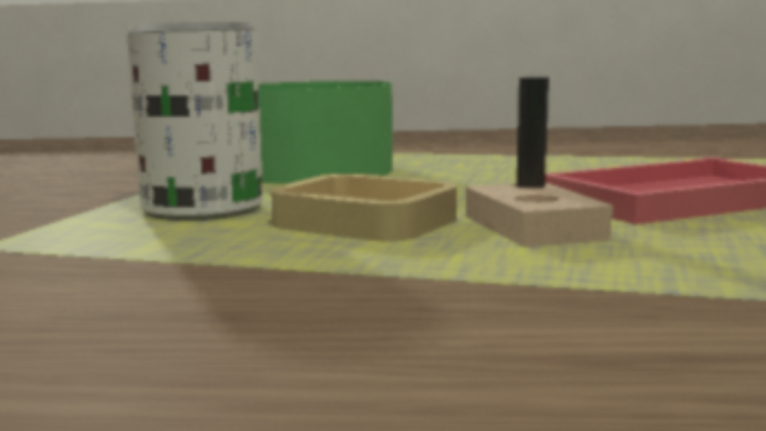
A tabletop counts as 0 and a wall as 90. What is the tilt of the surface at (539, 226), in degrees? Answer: roughly 90°
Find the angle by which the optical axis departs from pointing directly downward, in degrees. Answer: roughly 78°
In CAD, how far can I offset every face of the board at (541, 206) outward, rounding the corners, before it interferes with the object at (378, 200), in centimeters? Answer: roughly 0.6cm
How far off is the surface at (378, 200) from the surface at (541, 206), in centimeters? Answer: roughly 11.5cm
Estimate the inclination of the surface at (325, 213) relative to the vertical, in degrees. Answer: roughly 0°
